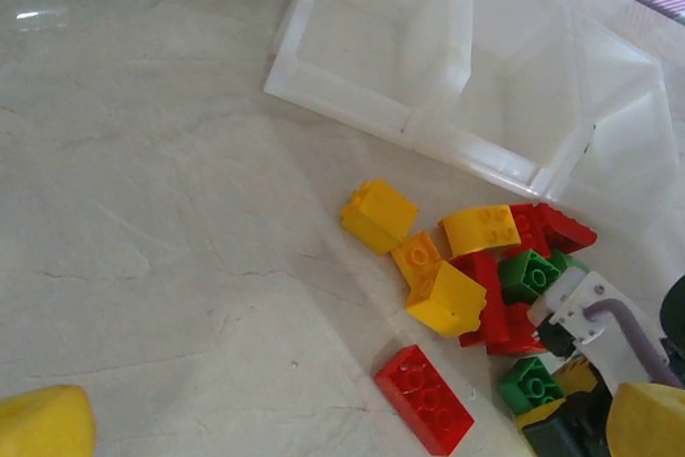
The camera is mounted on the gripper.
Going from the top of the image toward the bottom, which do you get to later: the green brick at (x=526, y=386) or the yellow brick at (x=377, y=214)? Answer: The green brick.
To slide the green brick at (x=526, y=386) toward the yellow brick at (x=377, y=214), which way do I push it, right or left, from the camera's view? Answer: Left.
Which side of the green brick at (x=526, y=386), right or left as the camera sees it, would you poke so that it slides closer to the yellow brick at (x=377, y=214)? Answer: Right.
